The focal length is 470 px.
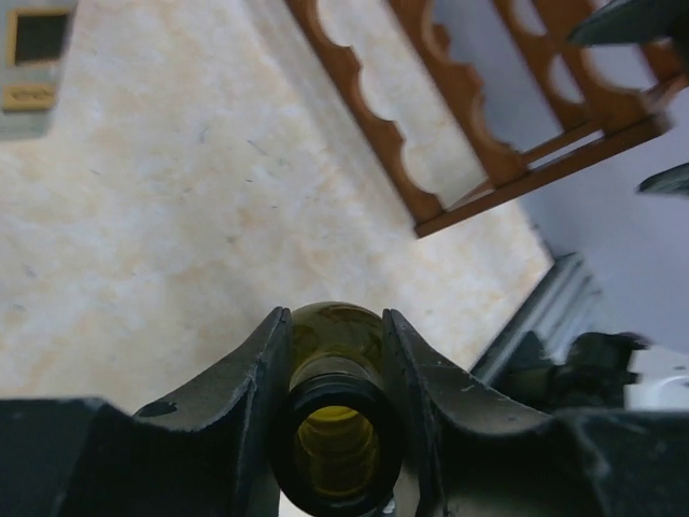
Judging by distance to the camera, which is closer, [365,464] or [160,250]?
[365,464]

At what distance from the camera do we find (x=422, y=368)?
0.311ft

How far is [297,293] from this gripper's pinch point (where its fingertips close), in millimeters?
294

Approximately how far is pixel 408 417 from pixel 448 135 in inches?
24.55

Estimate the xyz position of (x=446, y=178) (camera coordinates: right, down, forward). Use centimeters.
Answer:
(13.5, -10.7, 62.2)

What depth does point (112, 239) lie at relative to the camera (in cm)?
35.6

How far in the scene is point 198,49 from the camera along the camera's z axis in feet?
1.474

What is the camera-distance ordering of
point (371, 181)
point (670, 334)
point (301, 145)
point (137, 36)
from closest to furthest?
point (137, 36), point (301, 145), point (371, 181), point (670, 334)

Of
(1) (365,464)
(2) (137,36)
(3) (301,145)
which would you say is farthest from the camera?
(3) (301,145)

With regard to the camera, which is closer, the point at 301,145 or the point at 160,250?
the point at 160,250

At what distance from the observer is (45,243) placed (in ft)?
1.076

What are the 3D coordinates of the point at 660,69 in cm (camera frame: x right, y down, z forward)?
(33.8, -20.2, 49.8)

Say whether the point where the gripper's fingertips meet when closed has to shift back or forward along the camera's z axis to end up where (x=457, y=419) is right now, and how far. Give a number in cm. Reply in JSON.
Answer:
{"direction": "back", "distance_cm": 8.4}

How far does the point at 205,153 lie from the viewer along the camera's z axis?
16.63 inches

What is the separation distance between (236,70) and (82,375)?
319mm

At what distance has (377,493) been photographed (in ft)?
0.301

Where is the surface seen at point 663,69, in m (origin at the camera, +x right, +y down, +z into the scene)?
(0.340, -0.201, 0.495)

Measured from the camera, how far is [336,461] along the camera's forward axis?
9.5 cm

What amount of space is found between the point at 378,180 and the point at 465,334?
8.29 inches

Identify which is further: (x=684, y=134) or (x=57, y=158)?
(x=684, y=134)

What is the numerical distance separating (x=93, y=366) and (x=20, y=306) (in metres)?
0.063

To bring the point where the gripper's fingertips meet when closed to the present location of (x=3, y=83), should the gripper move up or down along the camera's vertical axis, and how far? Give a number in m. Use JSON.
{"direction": "up", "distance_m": 0.122}

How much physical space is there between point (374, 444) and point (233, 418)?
0.041 m

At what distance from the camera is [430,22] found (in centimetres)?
44.5

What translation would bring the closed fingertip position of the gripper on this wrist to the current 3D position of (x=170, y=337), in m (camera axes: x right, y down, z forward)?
(-0.134, 0.043, 0.212)

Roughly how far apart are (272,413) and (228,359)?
29mm

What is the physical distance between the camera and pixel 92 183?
358mm
